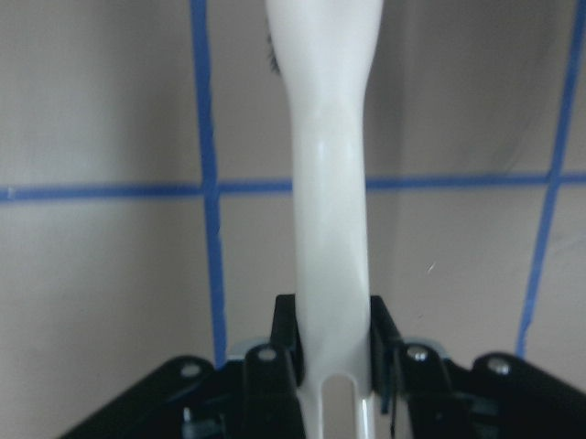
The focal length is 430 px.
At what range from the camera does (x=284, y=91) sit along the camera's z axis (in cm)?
27.2

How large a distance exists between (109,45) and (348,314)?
21.5 centimetres

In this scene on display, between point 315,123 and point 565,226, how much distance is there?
0.946 feet

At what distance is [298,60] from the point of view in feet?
0.450

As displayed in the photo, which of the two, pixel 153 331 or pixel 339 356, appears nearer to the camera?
pixel 339 356

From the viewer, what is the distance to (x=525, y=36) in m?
0.288

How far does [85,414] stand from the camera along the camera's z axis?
1.030 ft

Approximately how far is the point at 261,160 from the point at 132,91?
88 millimetres

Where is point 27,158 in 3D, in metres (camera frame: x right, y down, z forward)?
(-0.166, -0.036, 0.258)

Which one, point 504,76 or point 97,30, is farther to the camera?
point 504,76

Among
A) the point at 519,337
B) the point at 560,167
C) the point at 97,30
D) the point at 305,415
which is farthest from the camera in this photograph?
the point at 519,337

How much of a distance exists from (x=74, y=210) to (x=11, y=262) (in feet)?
0.175

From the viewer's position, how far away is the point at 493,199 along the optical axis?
0.319 m

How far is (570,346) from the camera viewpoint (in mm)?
373

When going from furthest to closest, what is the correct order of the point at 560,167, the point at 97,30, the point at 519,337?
the point at 519,337, the point at 560,167, the point at 97,30

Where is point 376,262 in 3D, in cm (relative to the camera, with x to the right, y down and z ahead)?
(5.6, 3.2, 31.7)

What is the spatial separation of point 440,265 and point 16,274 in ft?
0.970

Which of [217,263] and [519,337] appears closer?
[217,263]

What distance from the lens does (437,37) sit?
0.279 metres

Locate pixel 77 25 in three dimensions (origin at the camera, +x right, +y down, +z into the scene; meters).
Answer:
(-0.127, -0.110, 0.243)

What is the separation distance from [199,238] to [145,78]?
4.17 inches

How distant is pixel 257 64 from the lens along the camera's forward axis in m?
0.264

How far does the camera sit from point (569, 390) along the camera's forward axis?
0.097 meters
